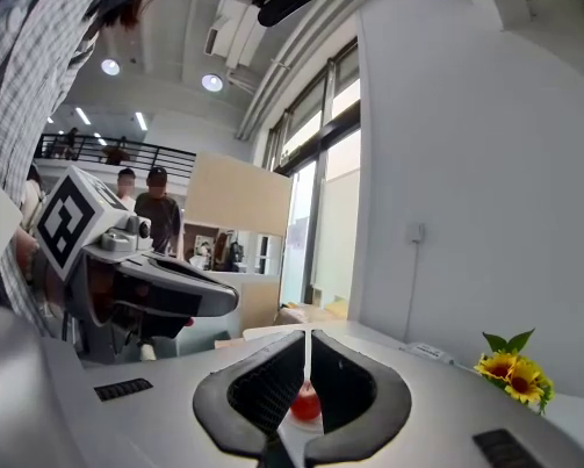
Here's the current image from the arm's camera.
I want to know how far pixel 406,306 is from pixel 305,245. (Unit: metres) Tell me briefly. roughly 1.4 m
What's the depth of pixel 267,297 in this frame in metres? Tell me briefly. Estimated at 1.7 m.
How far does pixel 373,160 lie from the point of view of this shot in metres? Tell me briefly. Approximately 1.0 m.
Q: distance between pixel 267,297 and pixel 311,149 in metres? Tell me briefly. Somewhere around 2.0 m.
